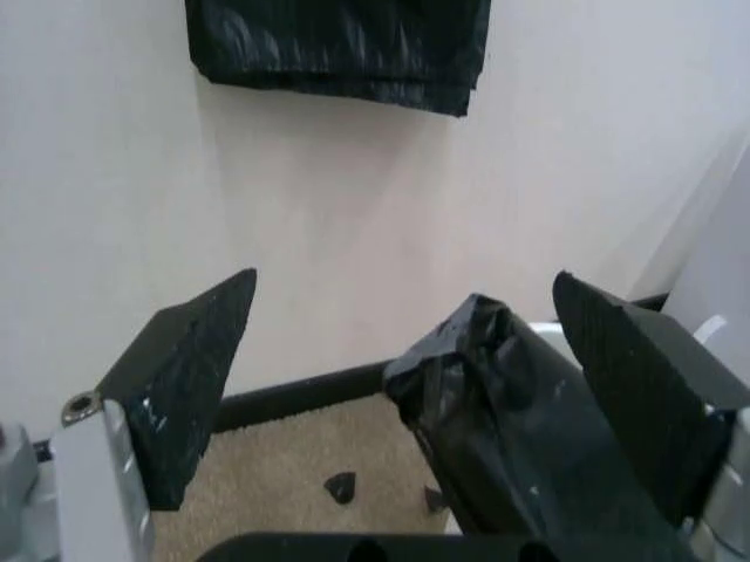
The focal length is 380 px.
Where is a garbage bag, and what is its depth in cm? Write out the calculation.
Pixel: (410, 53)
Opposite edges: (191, 57), (483, 57)
Apparent span = 483 - 191 = 292 px
Real span ≈ 29.8 cm
Distance from the camera = focal length * real span / apparent span = 380 * 29.8 / 292 = 38.8 cm
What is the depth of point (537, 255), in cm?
72.8
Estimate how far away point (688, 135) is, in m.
0.740
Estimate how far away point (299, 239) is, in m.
0.513
